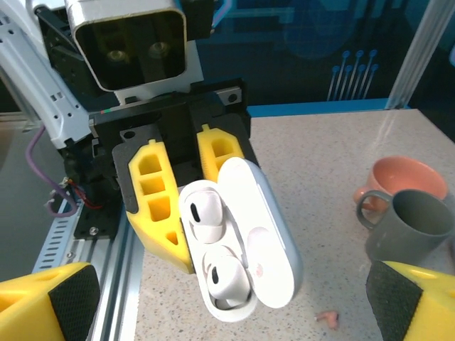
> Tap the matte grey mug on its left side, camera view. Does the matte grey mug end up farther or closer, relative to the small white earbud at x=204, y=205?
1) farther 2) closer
1
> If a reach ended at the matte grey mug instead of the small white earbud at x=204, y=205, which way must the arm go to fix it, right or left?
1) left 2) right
1
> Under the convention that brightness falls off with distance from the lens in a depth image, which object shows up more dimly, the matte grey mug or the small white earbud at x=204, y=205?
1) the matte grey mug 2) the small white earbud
1
